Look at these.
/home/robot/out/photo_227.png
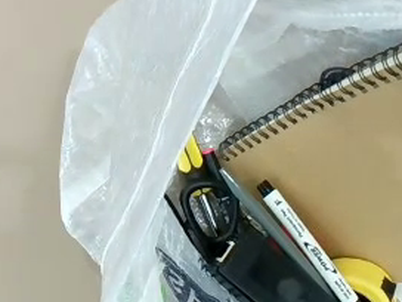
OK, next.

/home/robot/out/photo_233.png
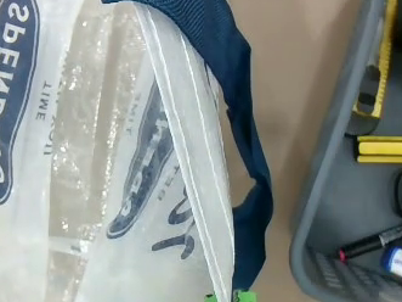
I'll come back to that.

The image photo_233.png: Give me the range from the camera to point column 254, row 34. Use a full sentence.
Seen from the camera, point column 254, row 34 lies at a depth of 346 mm.

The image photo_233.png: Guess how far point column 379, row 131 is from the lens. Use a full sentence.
Point column 379, row 131 has a depth from the camera of 330 mm.

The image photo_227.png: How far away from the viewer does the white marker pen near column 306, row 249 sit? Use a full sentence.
The white marker pen near column 306, row 249 appears at a camera distance of 324 mm.

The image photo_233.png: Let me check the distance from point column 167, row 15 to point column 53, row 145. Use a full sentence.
From point column 167, row 15 to point column 53, row 145 it is 250 mm.

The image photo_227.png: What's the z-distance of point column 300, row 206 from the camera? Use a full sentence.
The photo places point column 300, row 206 at a depth of 335 mm.

